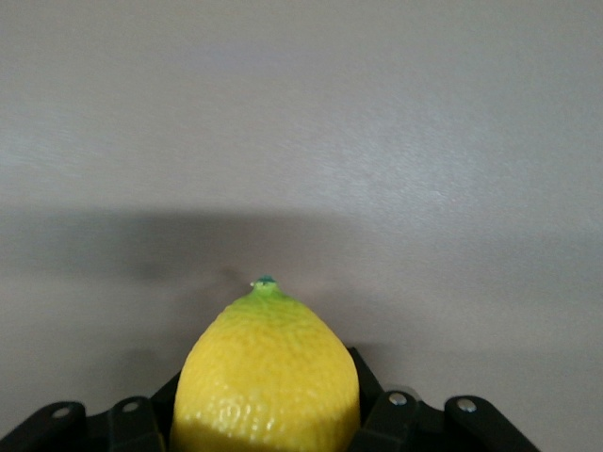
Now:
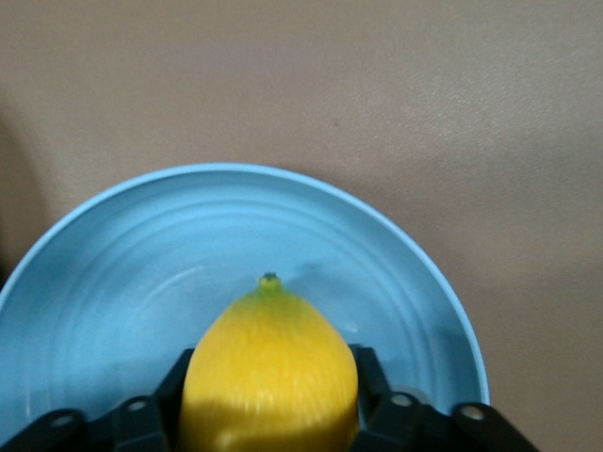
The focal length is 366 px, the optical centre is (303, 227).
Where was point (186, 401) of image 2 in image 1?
on the gripper
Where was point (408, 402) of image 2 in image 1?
on the gripper
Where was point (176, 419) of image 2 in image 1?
on the gripper
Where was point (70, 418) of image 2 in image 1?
on the gripper
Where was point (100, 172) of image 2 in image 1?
out of view
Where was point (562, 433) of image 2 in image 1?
out of view
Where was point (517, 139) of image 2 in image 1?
out of view
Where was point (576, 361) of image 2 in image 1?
out of view
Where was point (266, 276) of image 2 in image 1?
moved
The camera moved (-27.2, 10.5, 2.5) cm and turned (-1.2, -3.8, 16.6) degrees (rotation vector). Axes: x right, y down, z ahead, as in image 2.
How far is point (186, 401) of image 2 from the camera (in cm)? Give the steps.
Match in image 1: it moves with the camera, so can't triangulate
Estimated depth ≈ 10.9 cm
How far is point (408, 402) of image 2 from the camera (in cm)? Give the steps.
Match in image 1: it moves with the camera, so can't triangulate
Estimated depth ≈ 11.0 cm
